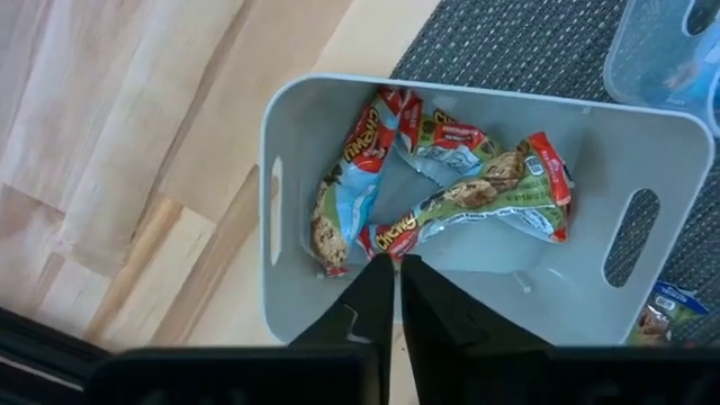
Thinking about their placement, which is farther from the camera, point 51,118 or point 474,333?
point 51,118

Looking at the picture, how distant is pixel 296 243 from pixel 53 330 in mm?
213

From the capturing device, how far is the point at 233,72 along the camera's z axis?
0.681ft

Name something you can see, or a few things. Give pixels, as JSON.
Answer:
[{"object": "tub", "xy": [281, 169]}]

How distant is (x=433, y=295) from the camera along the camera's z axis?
77mm

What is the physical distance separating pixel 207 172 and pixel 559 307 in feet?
0.79

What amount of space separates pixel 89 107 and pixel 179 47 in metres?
0.07

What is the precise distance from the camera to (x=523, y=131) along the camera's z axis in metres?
0.23

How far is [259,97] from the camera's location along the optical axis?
21.4cm

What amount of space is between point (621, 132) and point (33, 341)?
0.42 metres

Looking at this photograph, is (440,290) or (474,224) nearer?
(440,290)

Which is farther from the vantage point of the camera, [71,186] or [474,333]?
[71,186]

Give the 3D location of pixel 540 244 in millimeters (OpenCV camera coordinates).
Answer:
(125, 27, 256)

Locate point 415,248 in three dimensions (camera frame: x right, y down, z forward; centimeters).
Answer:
(3.7, 2.9, 25.5)

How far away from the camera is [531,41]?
208 millimetres

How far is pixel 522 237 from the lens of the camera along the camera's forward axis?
0.26 m

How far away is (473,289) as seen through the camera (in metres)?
0.25

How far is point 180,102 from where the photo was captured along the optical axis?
0.21 meters
